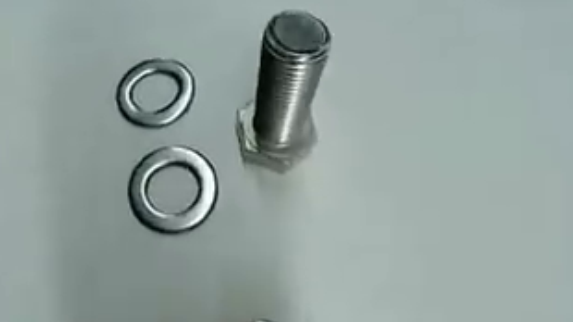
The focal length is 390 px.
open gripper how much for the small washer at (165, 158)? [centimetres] It's about 3.6 cm across.
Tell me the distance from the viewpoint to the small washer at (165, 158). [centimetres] 16.0 cm from the camera.
